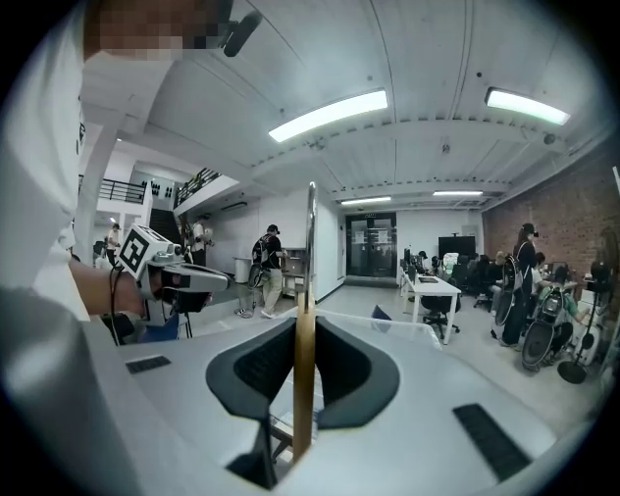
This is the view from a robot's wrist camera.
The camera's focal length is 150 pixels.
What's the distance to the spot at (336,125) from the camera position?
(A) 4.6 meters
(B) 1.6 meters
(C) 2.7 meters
B
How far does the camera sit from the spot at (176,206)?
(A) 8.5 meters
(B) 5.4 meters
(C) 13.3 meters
B
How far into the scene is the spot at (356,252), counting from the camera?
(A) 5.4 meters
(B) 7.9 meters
A
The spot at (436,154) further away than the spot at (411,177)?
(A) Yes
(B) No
B
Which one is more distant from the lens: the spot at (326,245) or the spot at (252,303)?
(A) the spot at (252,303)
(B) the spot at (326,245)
B
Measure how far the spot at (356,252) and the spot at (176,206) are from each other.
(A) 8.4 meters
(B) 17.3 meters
A
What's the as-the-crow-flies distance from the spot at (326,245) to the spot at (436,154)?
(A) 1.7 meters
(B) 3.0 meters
B
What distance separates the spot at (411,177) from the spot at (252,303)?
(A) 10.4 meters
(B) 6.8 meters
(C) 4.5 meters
C
